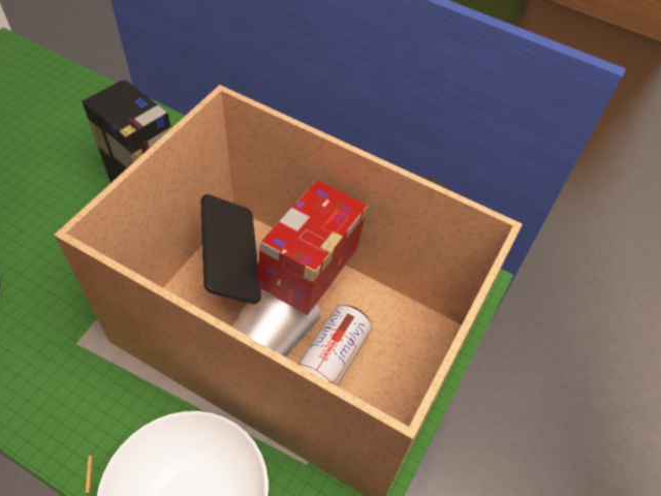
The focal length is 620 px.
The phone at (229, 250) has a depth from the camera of 718 millimetres.
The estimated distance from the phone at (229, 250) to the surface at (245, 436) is 206 millimetres.
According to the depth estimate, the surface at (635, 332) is 1912 millimetres from the camera.
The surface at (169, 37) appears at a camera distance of 1320 millimetres.
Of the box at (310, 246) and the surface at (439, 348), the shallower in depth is the box at (310, 246).
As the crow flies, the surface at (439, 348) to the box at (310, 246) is 242 millimetres.
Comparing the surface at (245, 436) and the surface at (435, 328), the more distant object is the surface at (435, 328).
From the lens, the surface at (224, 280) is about 685 millimetres away.
